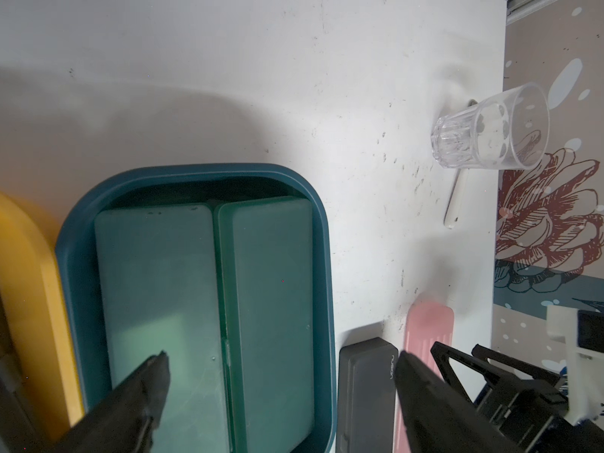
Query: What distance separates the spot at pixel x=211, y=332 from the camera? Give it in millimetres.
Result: Around 164 mm.
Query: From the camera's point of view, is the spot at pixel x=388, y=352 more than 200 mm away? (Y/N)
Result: Y
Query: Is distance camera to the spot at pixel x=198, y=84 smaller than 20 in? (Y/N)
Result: Y
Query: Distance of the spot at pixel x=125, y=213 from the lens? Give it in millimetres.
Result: Looks like 139 mm.
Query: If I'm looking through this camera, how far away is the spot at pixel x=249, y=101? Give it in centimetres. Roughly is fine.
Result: Close to 22 cm.
